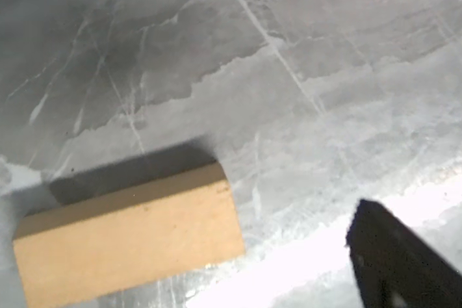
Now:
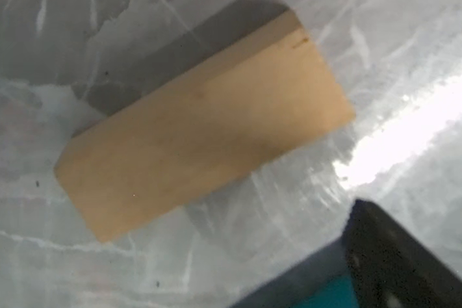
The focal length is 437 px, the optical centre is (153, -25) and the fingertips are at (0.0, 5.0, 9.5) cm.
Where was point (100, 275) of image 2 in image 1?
out of view
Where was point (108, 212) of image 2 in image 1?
[45, 287]
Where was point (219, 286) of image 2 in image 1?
out of view
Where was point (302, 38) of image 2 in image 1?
[225, 186]
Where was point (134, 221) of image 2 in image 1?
[62, 300]
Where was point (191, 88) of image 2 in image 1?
[141, 202]
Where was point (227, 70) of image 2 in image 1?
[170, 196]
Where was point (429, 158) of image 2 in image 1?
[282, 298]
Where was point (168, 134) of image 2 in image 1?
[112, 233]
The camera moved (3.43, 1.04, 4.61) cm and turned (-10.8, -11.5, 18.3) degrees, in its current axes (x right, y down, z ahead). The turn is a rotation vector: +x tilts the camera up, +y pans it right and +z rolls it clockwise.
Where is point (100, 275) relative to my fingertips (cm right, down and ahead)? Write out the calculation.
Same point in image 1: out of view, so can't triangulate
Estimated depth ≈ 13.9 cm
Right of the camera ≈ -1.7 cm
Down from the camera ≈ 9.0 cm
From the fingertips = (right, down, depth) - fingertips = (-1.7, 9.0, 13.9) - (0.0, 5.0, 9.5) = (-1.7, 4.0, 4.4) cm
Is that point where the fingertips would close? no
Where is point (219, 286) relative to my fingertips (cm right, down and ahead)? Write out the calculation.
Same point in image 1: out of view, so can't triangulate
Estimated depth ≈ 13.3 cm
Right of the camera ≈ 2.0 cm
Down from the camera ≈ 8.9 cm
From the fingertips = (right, down, depth) - fingertips = (2.0, 8.9, 13.3) - (0.0, 5.0, 9.5) = (2.0, 3.9, 3.8) cm
Is that point where the fingertips would close? no
